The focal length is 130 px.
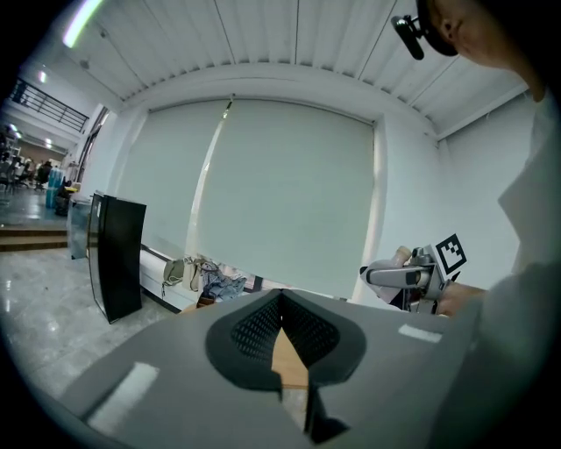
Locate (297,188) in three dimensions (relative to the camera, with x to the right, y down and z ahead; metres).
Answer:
(0.162, -0.315, 1.196)

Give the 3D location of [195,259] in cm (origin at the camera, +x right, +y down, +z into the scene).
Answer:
(-82.9, 35.8, 114.9)

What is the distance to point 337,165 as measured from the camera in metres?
1.186

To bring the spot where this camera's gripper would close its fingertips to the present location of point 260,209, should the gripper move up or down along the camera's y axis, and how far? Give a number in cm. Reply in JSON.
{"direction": "up", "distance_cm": 18.1}

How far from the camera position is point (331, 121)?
1206 mm

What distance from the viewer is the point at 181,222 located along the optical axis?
48.93 inches

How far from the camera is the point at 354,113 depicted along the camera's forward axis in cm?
116.7

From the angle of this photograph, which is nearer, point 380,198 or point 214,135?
point 380,198

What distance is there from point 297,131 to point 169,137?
5.588 ft

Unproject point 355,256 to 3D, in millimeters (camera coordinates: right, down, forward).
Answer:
(716, 321, 1138)

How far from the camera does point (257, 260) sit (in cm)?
119.9

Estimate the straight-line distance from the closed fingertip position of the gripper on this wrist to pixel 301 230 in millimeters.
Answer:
1085

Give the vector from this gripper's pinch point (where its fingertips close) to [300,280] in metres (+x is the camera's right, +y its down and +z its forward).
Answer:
(0.178, 0.479, 1.050)

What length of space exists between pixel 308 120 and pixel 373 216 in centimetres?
120.7

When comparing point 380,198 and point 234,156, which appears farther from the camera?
point 234,156

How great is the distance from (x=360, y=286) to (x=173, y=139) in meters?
2.719

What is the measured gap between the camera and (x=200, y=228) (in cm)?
123.8

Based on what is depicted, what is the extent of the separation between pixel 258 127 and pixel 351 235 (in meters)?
1.474

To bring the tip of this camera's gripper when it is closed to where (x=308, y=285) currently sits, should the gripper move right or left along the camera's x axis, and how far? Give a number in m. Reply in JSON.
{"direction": "right", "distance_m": 0.262}

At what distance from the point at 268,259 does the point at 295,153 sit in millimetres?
1060

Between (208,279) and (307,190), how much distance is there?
1143mm

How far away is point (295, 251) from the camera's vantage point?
1175 mm

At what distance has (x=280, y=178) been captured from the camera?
3.965 ft

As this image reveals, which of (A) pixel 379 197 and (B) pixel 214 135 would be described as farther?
(B) pixel 214 135

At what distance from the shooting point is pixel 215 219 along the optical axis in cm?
123.1
